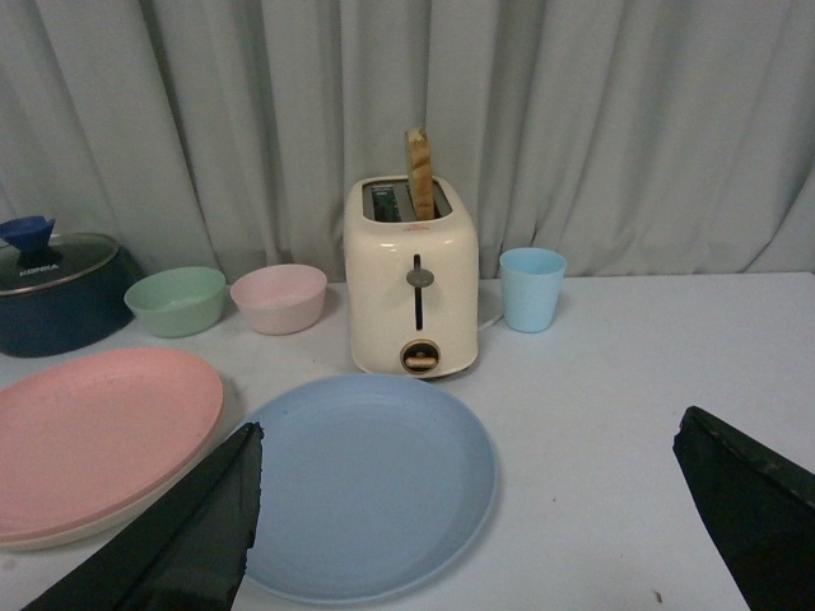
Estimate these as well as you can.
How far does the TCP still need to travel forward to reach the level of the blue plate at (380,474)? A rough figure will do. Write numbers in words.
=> nine inches
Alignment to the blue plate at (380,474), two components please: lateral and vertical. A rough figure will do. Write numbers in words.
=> left one inch, down ten inches
